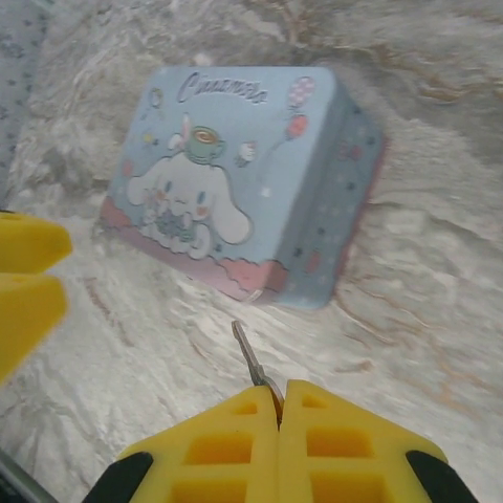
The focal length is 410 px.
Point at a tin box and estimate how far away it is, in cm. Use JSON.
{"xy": [252, 189], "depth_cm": 22.1}
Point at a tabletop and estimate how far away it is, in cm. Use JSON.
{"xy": [482, 314], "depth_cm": 20.9}
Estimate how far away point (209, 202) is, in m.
0.240
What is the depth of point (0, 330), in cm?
13.0
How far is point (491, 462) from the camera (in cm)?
19.4
